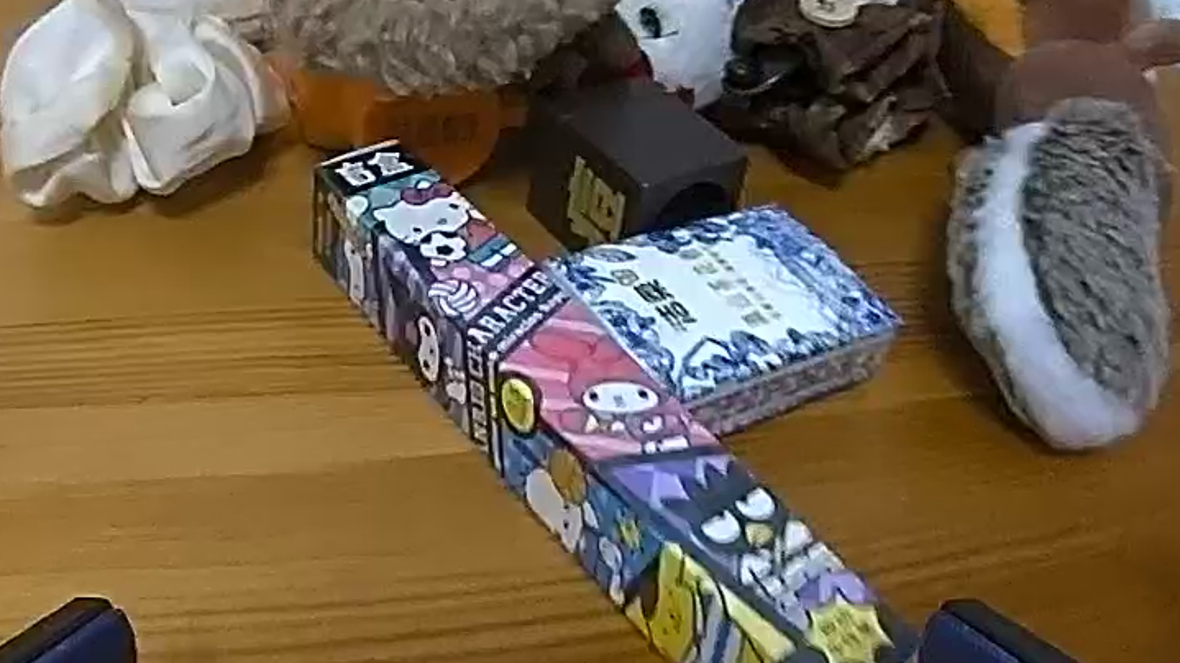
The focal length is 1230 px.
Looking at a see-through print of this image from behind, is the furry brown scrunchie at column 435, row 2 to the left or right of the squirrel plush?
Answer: Right.
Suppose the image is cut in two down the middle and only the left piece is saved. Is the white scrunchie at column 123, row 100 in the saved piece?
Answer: Yes.
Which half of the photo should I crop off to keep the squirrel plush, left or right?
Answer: Left.
